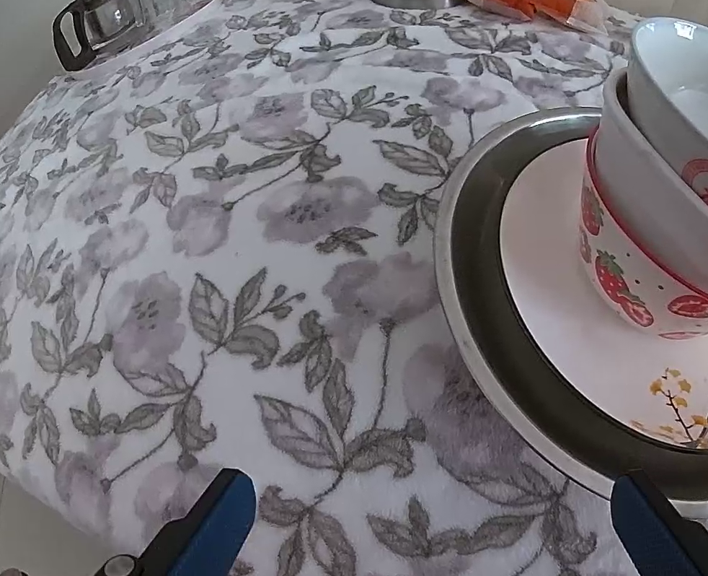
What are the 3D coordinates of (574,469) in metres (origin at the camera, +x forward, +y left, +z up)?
(0.132, -0.076, -0.063)

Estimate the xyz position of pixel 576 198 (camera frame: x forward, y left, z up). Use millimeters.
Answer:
(200, -109, 48)

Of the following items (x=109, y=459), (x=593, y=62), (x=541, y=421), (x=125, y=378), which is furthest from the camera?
(x=593, y=62)

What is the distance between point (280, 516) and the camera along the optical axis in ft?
0.636

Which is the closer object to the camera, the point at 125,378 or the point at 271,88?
the point at 125,378

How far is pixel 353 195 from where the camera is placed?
29.2cm

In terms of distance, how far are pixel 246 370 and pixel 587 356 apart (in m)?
0.175

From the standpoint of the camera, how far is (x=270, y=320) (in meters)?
0.252

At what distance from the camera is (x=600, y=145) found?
0.147m

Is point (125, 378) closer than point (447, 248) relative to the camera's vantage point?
No

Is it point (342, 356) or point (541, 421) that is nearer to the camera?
point (541, 421)

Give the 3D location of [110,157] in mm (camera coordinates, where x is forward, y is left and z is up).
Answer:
(368, 236, 130)

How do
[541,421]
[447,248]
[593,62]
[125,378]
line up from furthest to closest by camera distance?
1. [593,62]
2. [125,378]
3. [447,248]
4. [541,421]

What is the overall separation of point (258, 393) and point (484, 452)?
122 millimetres

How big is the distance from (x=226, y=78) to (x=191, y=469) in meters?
0.359

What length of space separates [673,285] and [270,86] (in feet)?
1.193

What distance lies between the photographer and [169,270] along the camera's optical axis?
0.931ft

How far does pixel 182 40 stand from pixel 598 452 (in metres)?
0.615

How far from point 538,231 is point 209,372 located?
0.621 ft

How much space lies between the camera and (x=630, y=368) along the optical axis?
171 mm

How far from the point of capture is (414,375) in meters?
0.223

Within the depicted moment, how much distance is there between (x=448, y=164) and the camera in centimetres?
29.7

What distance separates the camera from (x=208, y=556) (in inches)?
3.16
